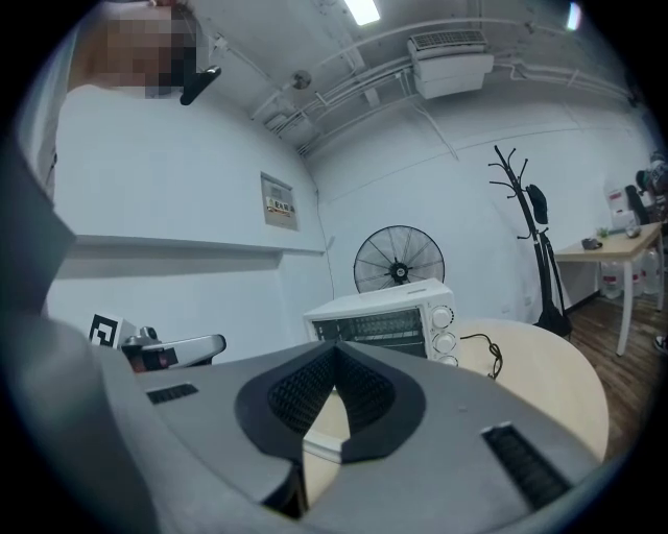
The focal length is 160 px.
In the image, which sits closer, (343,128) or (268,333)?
(268,333)

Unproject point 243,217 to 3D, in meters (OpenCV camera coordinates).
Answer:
(-0.682, -0.336, 1.064)

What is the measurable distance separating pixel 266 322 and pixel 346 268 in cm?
110.5

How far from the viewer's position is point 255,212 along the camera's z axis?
1.171 meters

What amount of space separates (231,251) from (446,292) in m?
1.309

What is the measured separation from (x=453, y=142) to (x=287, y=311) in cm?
253.7

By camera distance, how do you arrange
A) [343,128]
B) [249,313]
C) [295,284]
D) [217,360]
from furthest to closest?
[343,128], [295,284], [249,313], [217,360]

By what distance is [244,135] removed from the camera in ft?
3.933

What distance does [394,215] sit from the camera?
1652mm

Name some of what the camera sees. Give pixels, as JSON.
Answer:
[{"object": "oven", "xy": [386, 314]}]

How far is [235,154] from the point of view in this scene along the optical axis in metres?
1.074

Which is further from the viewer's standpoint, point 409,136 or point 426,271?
point 409,136

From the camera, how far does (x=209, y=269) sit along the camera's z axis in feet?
2.966

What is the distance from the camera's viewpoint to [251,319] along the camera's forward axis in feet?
3.526

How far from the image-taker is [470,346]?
1.417ft

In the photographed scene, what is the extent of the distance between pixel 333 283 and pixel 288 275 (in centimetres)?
74.3

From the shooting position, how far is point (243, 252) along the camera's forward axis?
3.864 feet

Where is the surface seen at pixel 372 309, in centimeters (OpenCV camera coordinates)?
(9.5, 11.9, 38.2)
